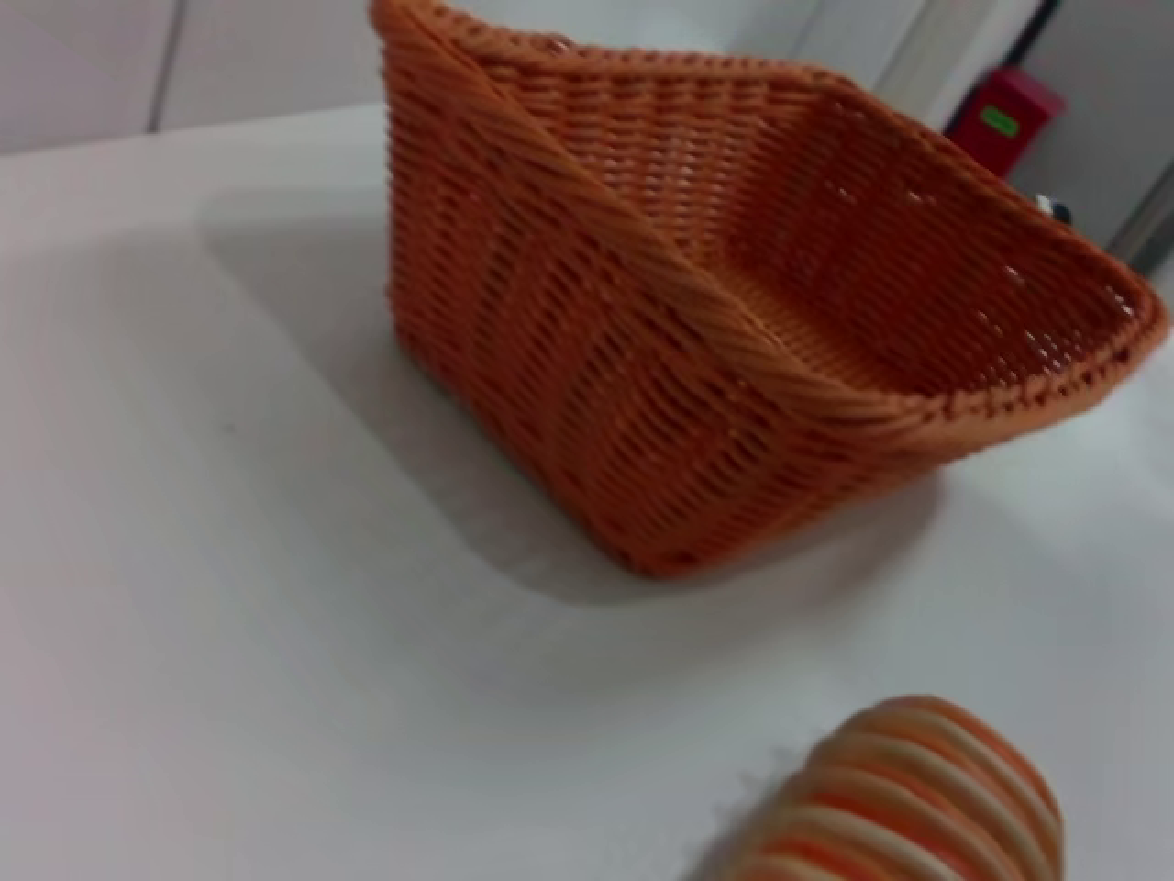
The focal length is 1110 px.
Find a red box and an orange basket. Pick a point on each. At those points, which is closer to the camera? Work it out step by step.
Red box: at (1013, 105), depth ≈ 250.1 cm
Orange basket: at (730, 301), depth ≈ 24.8 cm
Depths: 24.8 < 250.1
Closer to the camera: orange basket
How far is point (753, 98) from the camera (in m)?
0.476
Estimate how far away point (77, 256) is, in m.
0.325
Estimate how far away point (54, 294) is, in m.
0.308
